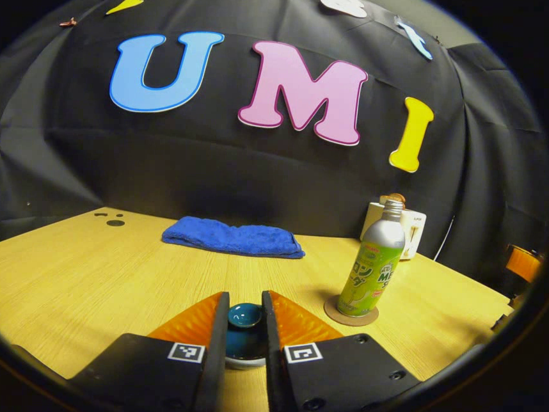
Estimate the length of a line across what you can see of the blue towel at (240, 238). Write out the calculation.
Real size ≈ 33.7 cm
Edges: (167, 229), (300, 246)
Apparent size = √((300 − 167)² + (246 − 229)²) = 134 px
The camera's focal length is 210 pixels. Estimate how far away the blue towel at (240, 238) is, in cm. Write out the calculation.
Depth = focal length × real size / apparent size = 210 × 33.7 / 134 = 52.8 cm
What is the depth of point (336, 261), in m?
0.48
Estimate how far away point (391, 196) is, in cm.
61.8
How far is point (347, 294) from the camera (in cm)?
24.0
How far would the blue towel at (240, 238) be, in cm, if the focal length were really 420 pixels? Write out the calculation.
Depth = focal length × real size / apparent size = 420 × 33.7 / 134 = 105.6 cm
